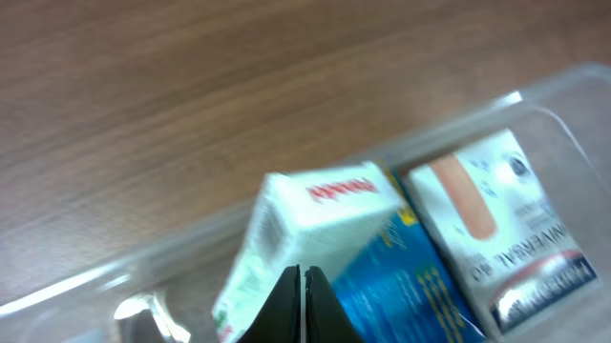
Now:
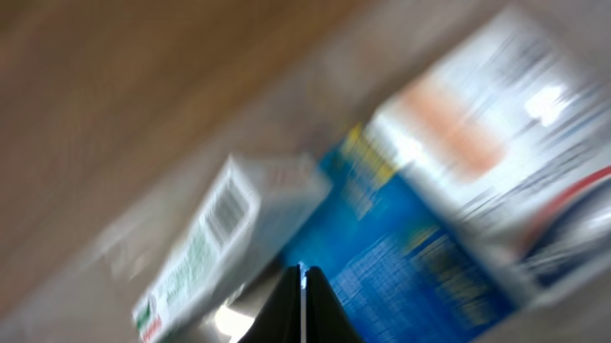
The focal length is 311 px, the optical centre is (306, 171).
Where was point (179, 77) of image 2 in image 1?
[208, 71]
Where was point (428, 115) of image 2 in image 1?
[451, 187]
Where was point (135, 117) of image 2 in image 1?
[144, 93]
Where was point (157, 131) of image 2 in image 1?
[169, 115]
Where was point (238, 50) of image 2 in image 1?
[276, 68]
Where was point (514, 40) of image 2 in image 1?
[511, 152]
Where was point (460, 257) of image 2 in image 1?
[452, 298]
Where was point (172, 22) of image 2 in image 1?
[210, 14]
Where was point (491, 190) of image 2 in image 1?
[483, 253]
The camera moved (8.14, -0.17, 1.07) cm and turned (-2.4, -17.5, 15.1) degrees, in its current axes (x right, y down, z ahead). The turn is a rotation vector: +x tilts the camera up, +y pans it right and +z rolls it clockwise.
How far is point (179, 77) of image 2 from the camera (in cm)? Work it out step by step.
Same point in image 1: (208, 71)
Lens distortion: small
With the camera's turn undone = (208, 71) rotated by (2.4, 17.5, -15.1) degrees = (281, 78)
Disparity in x = 281 - 179 = 102 px
Pixels from centre = 281 - 306 = -25 px
Depth = (focal length * move right - pixels from centre * move ahead) / disparity = (311 * 8.14 - (-25) * 1.07) / 102 = (2531.54 - (-26.75)) / 102 = 2558.29 / 102 = 25.1 cm
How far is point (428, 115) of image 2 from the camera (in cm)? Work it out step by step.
Same point in image 1: (451, 187)
Lens distortion: small
With the camera's turn undone = (451, 187) rotated by (2.4, 17.5, -15.1) degrees = (587, 115)
Disparity in x = 587 - 428 = 159 px
Pixels from centre = 587 - 306 = 281 px
Depth = (focal length * move right - pixels from centre * move ahead) / disparity = (311 * 8.14 - 281 * 1.07) / 159 = (2531.54 - 300.67) / 159 = 2230.87 / 159 = 14.0 cm
